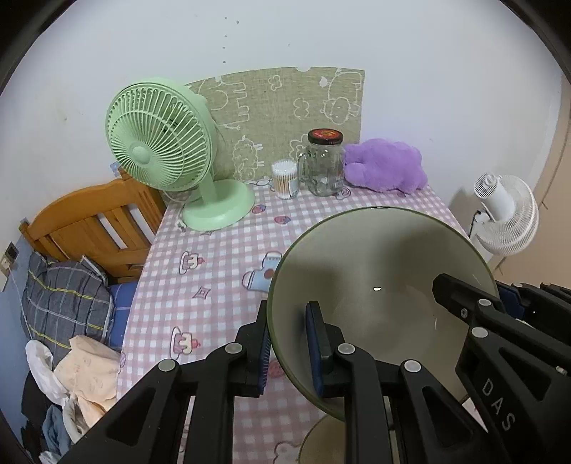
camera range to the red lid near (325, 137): 15.1 in.
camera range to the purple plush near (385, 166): 17.4 in.
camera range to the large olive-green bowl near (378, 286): 5.6 in.
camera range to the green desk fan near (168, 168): 11.0 in.
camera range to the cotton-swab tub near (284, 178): 17.5 in.
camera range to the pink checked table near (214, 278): 14.0 in.
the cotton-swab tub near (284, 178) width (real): 2.1 in.
